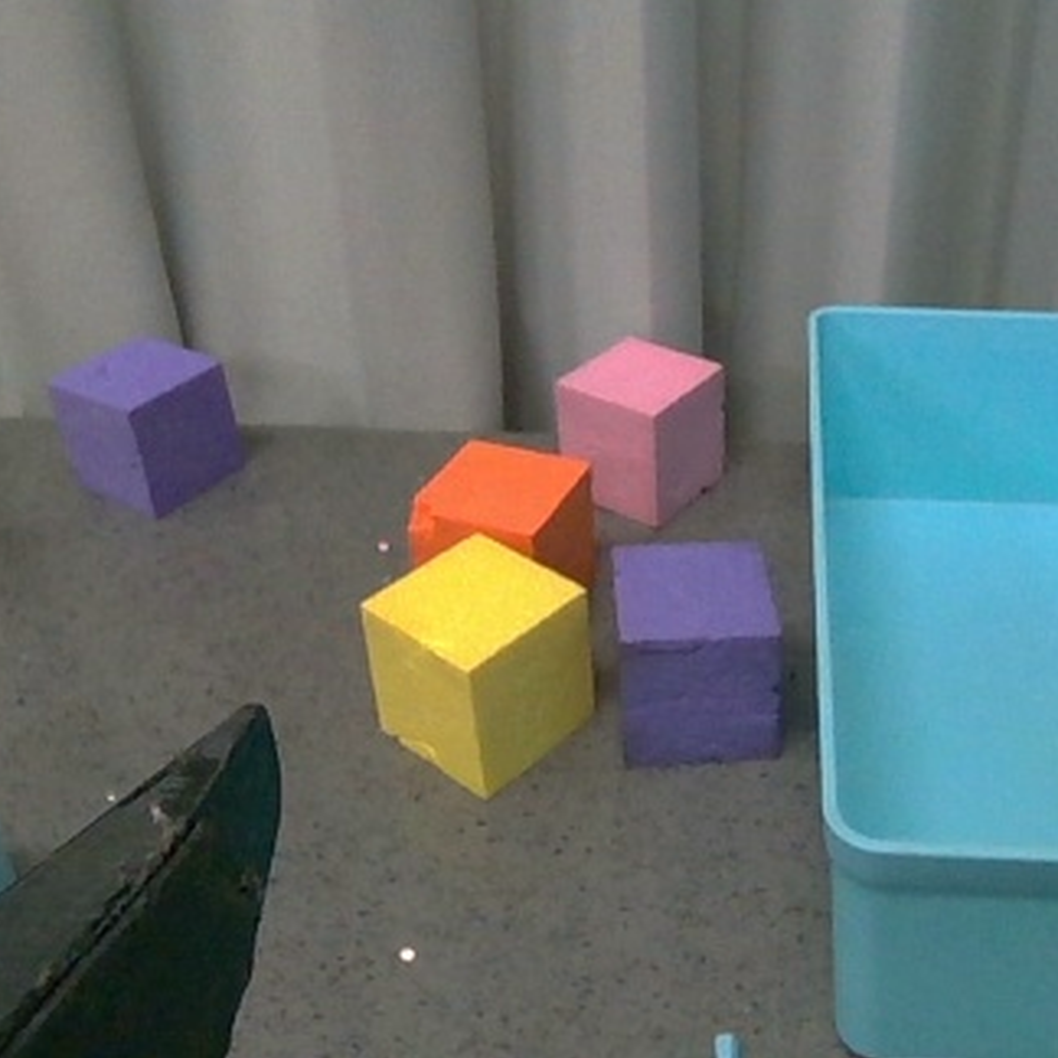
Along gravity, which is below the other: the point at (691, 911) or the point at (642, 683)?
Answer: point at (691, 911)
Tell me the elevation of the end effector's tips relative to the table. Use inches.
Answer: 10.8
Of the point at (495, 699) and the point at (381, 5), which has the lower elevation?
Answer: point at (495, 699)
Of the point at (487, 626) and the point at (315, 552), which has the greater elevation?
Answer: point at (487, 626)
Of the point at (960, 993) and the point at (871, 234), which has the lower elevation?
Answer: point at (960, 993)
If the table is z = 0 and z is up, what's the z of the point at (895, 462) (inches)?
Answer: 1.0
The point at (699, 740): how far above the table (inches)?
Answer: 0.6
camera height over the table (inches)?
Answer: 13.5
